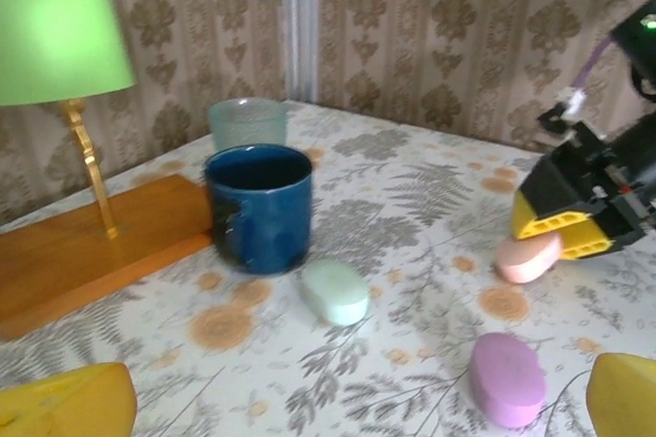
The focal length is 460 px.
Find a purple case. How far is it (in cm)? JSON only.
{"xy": [507, 379], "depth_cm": 27.5}
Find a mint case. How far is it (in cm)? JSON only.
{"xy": [335, 290], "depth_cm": 33.9}
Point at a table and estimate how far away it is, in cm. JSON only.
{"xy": [417, 225], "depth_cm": 46.9}
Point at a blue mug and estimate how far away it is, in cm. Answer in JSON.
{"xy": [259, 207], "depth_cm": 34.7}
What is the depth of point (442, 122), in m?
0.754
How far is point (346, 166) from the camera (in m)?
0.584
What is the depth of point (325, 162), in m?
0.589
